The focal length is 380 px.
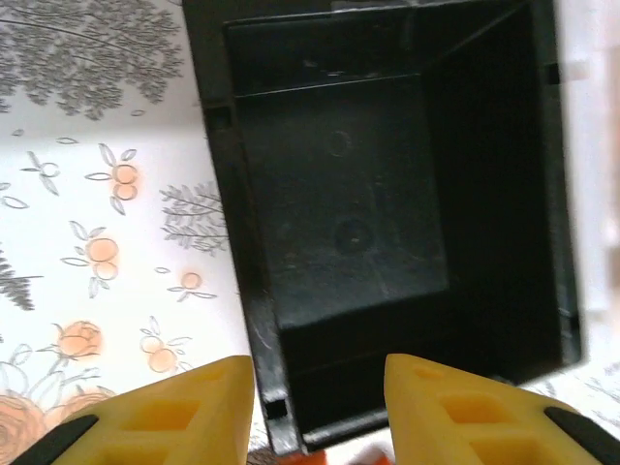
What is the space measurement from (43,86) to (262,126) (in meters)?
0.10

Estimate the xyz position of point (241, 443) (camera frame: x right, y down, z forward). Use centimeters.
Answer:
(-1.6, 4.6, 8.1)

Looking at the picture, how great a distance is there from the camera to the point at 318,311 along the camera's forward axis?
197mm

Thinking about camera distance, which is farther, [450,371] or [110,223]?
[110,223]

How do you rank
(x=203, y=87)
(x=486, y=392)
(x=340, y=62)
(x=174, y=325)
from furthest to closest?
(x=174, y=325), (x=340, y=62), (x=203, y=87), (x=486, y=392)

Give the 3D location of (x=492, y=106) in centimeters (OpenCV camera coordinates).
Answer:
(7.2, -5.1, 15.1)

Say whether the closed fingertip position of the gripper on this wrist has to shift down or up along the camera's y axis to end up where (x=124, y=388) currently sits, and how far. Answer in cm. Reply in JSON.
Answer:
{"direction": "down", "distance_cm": 4.2}

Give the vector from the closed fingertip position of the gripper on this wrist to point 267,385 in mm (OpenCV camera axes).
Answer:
(-16, 13, 24)

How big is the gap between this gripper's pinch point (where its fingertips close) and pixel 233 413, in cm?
2.6

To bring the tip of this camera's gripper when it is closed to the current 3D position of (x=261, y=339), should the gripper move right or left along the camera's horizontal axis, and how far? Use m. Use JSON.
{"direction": "left", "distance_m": 0.018}

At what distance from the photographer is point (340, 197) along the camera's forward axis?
7.62 inches

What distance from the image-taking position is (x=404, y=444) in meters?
0.08

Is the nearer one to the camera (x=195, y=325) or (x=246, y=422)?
(x=246, y=422)

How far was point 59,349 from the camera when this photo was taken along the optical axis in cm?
17.6

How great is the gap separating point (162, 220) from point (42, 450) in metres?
0.13

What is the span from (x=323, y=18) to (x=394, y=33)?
0.123 ft

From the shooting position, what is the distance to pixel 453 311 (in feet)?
0.69

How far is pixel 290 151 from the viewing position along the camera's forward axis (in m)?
0.19

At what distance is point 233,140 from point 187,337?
0.389 feet

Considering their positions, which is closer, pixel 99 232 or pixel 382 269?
pixel 99 232

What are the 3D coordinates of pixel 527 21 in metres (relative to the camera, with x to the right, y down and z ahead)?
(0.072, -0.071, 0.126)

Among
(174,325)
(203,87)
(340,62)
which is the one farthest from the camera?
(174,325)

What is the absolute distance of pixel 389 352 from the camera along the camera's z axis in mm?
206

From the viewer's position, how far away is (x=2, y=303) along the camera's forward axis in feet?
0.56

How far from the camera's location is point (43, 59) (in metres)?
0.16

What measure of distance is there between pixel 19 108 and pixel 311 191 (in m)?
0.13

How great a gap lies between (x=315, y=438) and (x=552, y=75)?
0.494 feet
